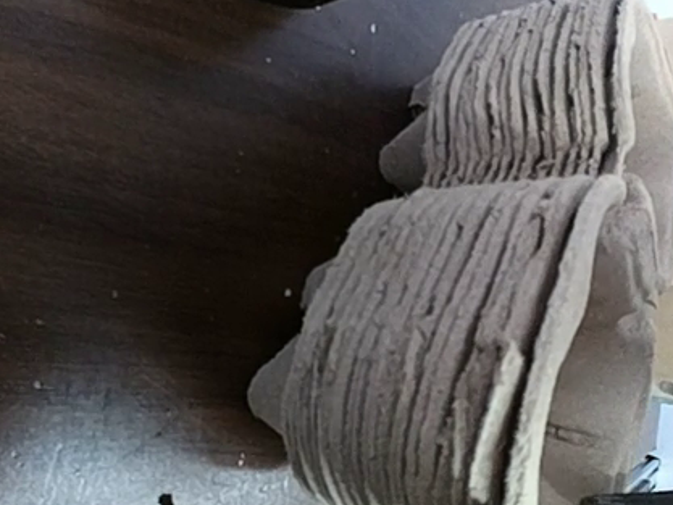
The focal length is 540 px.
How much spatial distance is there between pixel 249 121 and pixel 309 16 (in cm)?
5.6

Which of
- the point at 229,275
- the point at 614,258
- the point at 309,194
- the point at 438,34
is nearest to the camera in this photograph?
the point at 614,258

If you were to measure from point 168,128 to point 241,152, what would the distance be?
2.8cm

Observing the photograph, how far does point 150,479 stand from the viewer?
0.15 m

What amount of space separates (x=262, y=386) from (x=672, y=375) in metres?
0.25

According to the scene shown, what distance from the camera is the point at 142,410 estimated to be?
148 mm

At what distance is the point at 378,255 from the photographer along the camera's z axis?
0.13m

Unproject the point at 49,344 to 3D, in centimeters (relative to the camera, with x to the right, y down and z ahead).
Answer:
(-7.6, 2.4, 12.9)

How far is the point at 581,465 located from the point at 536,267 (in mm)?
87

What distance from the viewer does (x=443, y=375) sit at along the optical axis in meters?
0.10

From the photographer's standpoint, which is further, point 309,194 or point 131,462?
point 309,194

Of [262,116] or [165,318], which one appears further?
[262,116]

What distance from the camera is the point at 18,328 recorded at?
123 mm

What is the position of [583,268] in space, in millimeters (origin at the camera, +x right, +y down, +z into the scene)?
(50, 3, 102)

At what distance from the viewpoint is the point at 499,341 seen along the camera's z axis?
9.5 cm

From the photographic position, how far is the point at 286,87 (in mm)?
192

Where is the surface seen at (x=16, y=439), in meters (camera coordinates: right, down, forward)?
(-0.084, 0.049, 0.120)

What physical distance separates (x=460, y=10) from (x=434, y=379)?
255mm

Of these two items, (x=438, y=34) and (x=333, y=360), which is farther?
(x=438, y=34)

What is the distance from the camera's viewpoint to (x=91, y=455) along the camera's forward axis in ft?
0.44

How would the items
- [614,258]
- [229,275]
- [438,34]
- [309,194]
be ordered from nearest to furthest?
[614,258]
[229,275]
[309,194]
[438,34]

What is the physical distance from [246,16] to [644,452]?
2.556ft

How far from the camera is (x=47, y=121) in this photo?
13.0 cm
